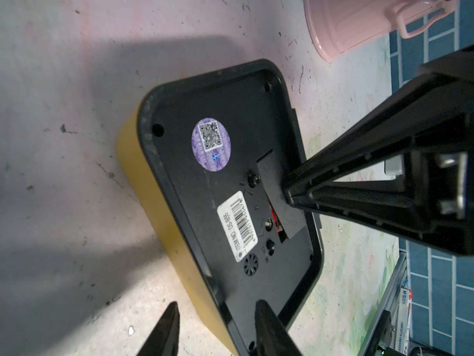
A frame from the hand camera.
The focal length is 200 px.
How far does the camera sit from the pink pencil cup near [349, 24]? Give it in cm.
19.2cm
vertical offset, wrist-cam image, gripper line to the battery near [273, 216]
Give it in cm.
up by 1.7cm
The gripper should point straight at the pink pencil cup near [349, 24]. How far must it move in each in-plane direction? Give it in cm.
right by 12.6cm / up by 13.4cm
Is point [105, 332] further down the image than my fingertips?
yes
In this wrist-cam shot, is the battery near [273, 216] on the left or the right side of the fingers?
right
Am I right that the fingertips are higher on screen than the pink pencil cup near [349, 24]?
no
